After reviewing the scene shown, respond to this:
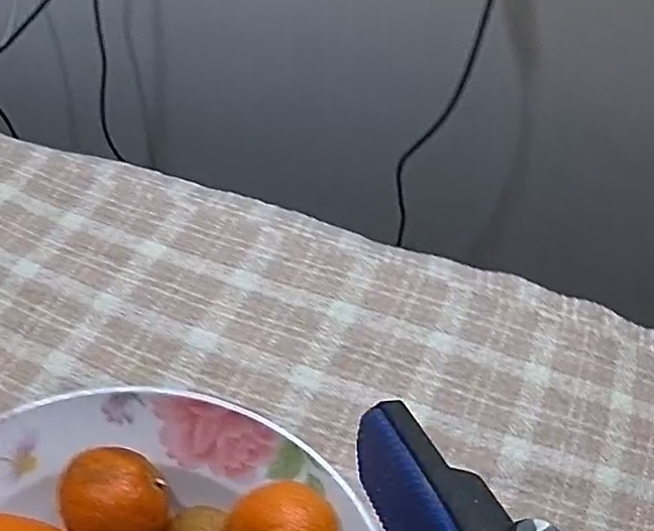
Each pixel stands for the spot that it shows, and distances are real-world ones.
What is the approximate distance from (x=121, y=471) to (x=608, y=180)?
364mm

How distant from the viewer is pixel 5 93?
535 mm

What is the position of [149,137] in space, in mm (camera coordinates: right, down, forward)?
(-153, -112, 520)

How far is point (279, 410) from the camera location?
0.25 m

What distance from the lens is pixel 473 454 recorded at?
0.801 ft

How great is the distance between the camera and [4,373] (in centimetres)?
24.4

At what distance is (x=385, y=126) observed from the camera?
437mm

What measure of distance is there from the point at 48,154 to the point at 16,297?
104mm

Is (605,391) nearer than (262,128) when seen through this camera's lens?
Yes

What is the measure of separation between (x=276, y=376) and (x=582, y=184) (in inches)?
10.80

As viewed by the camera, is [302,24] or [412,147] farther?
[412,147]

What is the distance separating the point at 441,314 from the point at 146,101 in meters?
0.33

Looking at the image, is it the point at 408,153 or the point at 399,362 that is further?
the point at 408,153

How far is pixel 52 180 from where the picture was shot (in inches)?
12.60

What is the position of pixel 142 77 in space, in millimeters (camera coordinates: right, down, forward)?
(-146, -154, 474)

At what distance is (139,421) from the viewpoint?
21.1 cm

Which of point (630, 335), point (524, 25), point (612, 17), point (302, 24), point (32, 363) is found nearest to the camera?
point (32, 363)

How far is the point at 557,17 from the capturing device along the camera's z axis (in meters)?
0.34

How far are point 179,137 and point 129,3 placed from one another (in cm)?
12.7

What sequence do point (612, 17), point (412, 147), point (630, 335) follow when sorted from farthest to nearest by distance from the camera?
point (412, 147) > point (612, 17) > point (630, 335)

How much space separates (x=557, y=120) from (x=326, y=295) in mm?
212

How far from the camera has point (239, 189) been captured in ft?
1.74

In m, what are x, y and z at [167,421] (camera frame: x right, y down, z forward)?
(-0.055, 0.056, 0.212)
